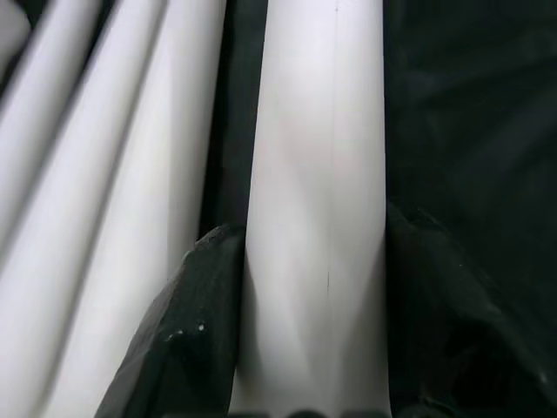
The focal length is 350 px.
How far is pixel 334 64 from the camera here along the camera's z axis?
8.7 centimetres

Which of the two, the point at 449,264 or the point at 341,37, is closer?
the point at 449,264

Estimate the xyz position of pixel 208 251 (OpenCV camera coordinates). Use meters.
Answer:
(-0.015, 0.009, 0.072)

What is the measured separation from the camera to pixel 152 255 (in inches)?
3.56

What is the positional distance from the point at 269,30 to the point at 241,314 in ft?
0.253

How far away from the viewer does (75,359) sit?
84 mm

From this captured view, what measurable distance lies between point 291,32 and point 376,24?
25 mm

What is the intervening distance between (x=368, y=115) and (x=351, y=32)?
2.4 centimetres

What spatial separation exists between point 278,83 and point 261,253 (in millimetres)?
44

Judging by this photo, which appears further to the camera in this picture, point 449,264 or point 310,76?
point 310,76

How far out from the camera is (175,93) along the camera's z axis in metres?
0.114

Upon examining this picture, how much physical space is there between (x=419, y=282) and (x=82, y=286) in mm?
83

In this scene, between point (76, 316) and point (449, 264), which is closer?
point (449, 264)

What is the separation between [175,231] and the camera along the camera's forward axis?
3.80 inches

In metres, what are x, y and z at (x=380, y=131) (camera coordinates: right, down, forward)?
(0.026, -0.019, 0.090)

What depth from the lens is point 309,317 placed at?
70mm

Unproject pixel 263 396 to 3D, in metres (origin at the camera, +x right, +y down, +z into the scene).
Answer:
(-0.004, 0.040, 0.074)

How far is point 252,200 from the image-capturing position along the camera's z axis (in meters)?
0.088

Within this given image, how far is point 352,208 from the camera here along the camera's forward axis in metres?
0.078

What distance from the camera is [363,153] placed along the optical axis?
81 mm
